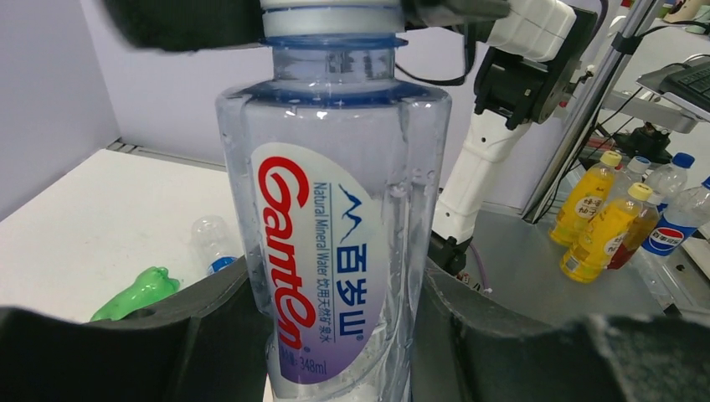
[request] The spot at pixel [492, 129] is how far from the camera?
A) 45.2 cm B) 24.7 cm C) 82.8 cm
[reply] A) 45.2 cm
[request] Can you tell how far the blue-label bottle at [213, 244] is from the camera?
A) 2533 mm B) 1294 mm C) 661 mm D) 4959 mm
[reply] C) 661 mm
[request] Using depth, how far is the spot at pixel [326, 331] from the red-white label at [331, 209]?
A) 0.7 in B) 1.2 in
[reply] B) 1.2 in
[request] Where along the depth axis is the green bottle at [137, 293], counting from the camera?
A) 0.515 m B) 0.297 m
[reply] A) 0.515 m
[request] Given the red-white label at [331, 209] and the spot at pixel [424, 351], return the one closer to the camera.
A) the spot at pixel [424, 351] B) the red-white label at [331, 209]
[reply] B) the red-white label at [331, 209]
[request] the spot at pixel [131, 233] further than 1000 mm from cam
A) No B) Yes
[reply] A) No
